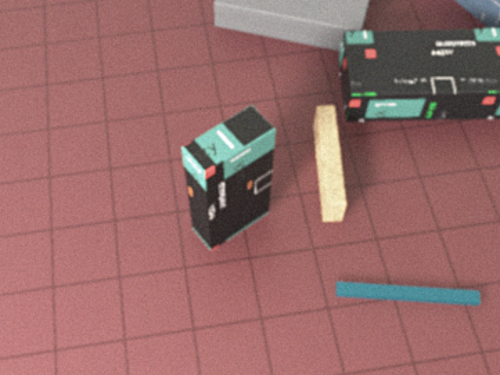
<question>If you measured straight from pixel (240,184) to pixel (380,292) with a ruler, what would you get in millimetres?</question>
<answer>124</answer>
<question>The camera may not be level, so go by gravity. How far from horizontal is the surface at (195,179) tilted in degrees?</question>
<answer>90</answer>
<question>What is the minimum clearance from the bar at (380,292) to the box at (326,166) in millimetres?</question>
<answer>51</answer>
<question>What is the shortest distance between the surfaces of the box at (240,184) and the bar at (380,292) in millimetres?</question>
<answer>74</answer>
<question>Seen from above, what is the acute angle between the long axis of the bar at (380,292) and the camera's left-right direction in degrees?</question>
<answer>3</answer>
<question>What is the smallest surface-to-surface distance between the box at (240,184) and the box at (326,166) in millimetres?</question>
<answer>40</answer>
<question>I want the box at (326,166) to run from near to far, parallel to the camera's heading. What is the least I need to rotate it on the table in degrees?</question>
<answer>3</answer>
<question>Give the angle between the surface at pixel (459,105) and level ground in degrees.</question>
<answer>90</answer>
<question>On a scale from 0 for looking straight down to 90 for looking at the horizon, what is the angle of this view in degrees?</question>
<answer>32</answer>
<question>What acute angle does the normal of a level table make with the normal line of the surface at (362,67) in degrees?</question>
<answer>0</answer>
